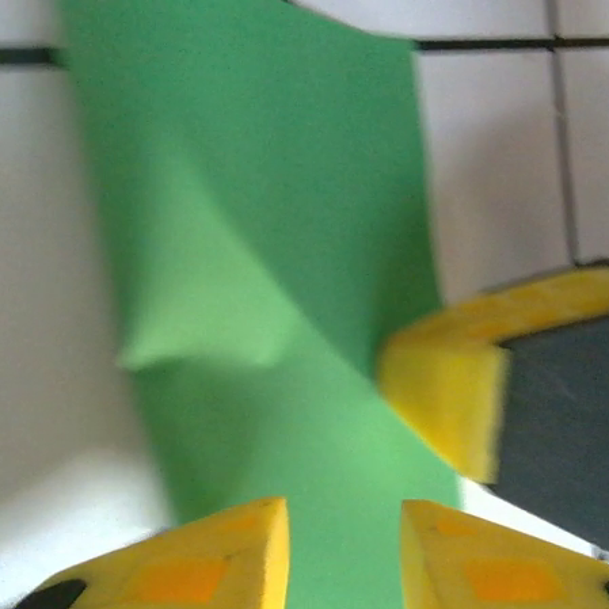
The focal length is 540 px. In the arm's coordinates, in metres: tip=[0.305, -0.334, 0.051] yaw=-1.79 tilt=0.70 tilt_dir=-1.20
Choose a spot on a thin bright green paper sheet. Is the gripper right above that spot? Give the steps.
Thin bright green paper sheet: at (252, 132)
Where the gripper would land: (242, 460)
Error right in the image ≈ 0.003 m
Error up in the image ≈ 0.075 m
Image right, in the arm's axes = (cos(yaw), sin(yaw)) = (cos(-1.79), sin(-1.79)) = (-0.217, -0.976)
Image up, in the arm's axes = (-sin(yaw), cos(yaw)) = (0.976, -0.217)
Move = error right × image right + error up × image up = 0.003 × (-0.217, -0.976) + 0.075 × (0.976, -0.217) = (0.073, -0.019) m
New position = tip + move = (0.305, -0.334) + (0.073, -0.019) = (0.378, -0.353) m
Length of the move = √(0.073² + (-0.019)²) = 0.075 m
Lined up (within 0.02 m)? 0.075 ≥ 0.02, so no
